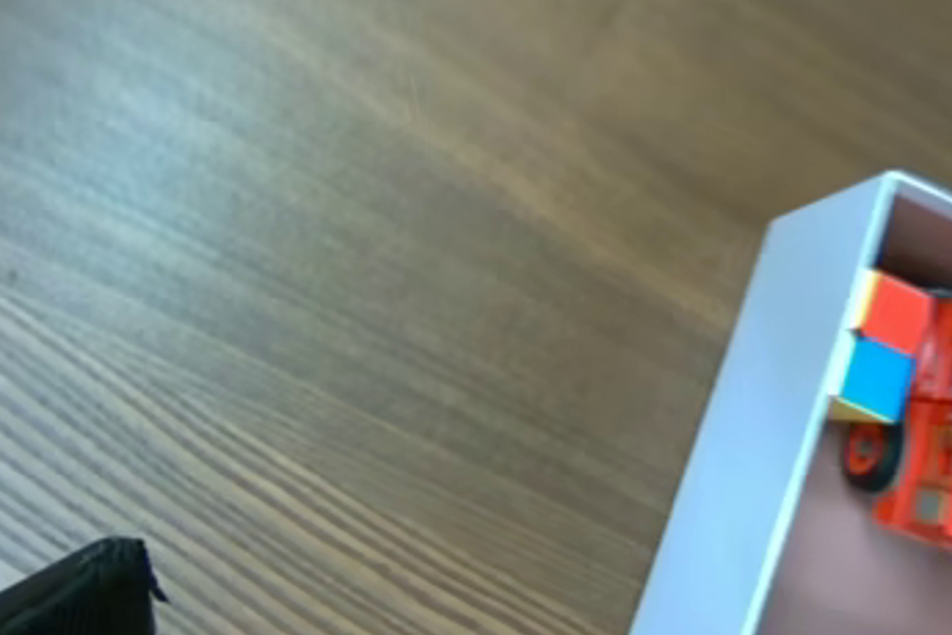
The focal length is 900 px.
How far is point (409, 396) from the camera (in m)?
0.33
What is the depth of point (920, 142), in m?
0.40
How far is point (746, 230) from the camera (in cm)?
37.2
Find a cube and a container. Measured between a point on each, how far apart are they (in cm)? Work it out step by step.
Cube: at (889, 365), depth ≈ 32.8 cm
Container: at (738, 490), depth ≈ 30.2 cm
Offset across the image ≈ 7.2 cm
Depth offset = 32.8 − 30.2 = 2.6 cm
Straight-line distance = √(offset across the image² + depth offset²) = √(7.2² + 2.6²) = 7.7 cm
